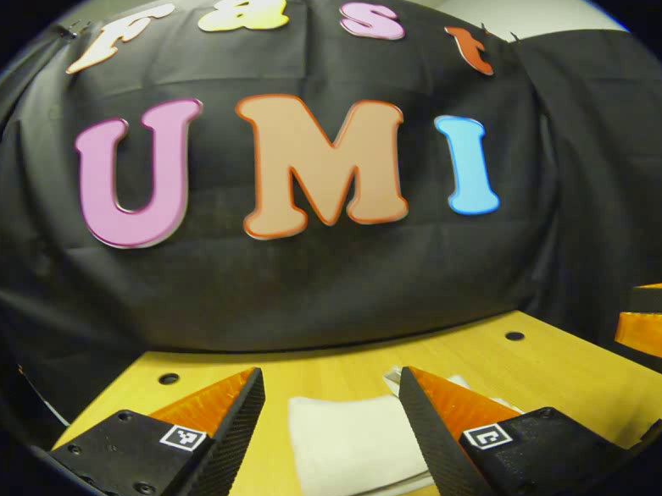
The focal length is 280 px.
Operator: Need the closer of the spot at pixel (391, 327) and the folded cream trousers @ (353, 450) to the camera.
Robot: folded cream trousers @ (353, 450)
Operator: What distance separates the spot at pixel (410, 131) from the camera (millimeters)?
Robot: 516
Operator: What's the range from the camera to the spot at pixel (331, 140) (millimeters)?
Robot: 473
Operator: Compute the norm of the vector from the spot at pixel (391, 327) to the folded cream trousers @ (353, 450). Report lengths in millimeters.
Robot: 342
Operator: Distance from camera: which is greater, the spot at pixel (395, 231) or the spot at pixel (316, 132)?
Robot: spot at pixel (395, 231)
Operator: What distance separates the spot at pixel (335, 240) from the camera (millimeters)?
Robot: 493
